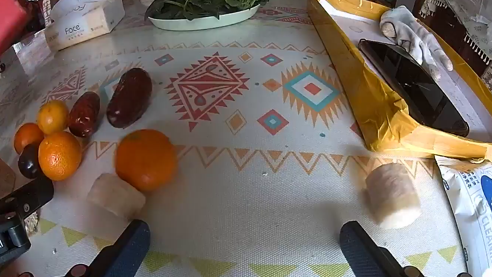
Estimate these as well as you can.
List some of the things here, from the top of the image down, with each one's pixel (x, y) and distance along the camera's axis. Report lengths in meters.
- white plate: [207, 22], 0.247 m
- white glove: [398, 24], 0.240 m
- dark red date: [130, 98], 0.142 m
- black smartphone: [427, 104], 0.158 m
- dark red date: [83, 118], 0.137 m
- orange citrus fruit: [59, 154], 0.115 m
- orange citrus fruit: [146, 159], 0.108 m
- beige cylindrical food piece: [108, 191], 0.096 m
- beige cylindrical food piece: [394, 199], 0.094 m

